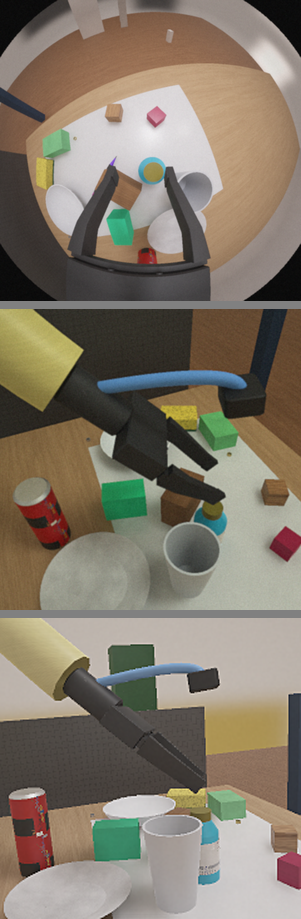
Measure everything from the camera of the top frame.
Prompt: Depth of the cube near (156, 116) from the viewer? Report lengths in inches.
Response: Roughly 9.6 in.

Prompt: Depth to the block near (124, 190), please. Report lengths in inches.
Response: 7.2 in from the camera.

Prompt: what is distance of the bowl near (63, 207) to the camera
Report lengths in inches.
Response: 9.0 in.

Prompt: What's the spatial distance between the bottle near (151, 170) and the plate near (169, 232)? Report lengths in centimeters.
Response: Close to 21.4 cm.

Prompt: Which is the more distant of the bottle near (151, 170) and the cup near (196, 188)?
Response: That's the cup.

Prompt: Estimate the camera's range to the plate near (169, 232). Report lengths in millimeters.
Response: The plate near (169, 232) sits about 236 mm away.

